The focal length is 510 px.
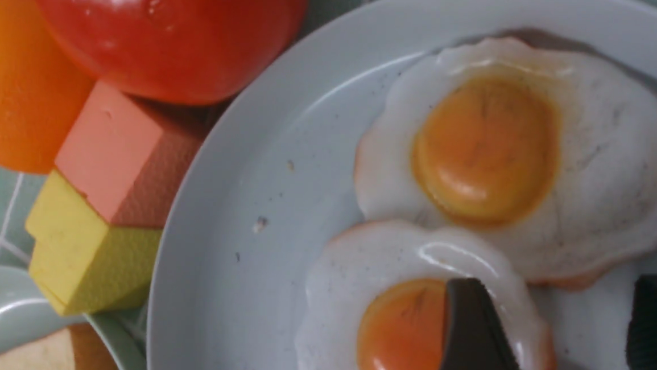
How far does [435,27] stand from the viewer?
0.14m

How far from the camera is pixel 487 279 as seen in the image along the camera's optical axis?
0.408 feet

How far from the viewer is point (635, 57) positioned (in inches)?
4.80

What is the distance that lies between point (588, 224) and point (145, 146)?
0.420 ft

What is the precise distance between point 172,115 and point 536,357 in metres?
0.13

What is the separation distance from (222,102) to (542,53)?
100 millimetres

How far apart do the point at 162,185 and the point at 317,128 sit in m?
0.05

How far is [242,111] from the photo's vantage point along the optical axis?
16.4 centimetres

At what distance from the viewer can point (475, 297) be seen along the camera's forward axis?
0.10 metres

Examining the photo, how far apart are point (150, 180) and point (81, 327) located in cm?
6.7

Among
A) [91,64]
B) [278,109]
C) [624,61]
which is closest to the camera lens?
[624,61]

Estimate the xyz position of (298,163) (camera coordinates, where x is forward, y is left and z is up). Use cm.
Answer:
(16.8, 1.0, 0.7)

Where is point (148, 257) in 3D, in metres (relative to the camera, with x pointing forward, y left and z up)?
(0.181, 0.062, -0.025)

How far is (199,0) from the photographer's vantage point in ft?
0.42

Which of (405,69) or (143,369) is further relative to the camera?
(143,369)

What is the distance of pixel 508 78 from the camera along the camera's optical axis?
0.13m

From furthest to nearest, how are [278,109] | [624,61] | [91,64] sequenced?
1. [278,109]
2. [91,64]
3. [624,61]

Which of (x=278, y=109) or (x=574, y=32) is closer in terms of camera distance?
(x=574, y=32)

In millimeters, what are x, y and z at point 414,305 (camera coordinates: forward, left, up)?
(129, -22, -31)

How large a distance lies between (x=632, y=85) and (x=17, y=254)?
0.25m

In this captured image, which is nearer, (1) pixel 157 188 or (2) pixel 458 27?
(2) pixel 458 27

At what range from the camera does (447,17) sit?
0.14 m

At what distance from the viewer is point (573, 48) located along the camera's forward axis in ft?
0.43
